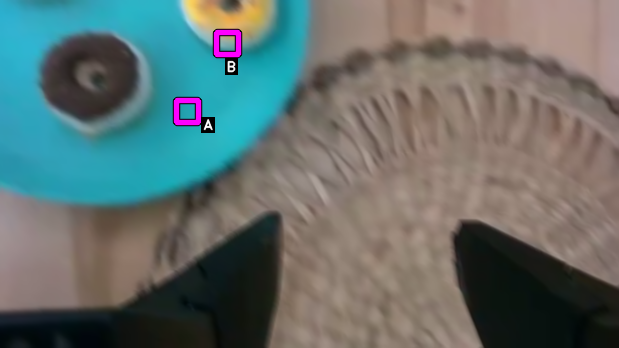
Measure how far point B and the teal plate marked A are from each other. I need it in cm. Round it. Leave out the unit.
4
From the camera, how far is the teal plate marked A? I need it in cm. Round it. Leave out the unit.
22
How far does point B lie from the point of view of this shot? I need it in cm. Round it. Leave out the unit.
21
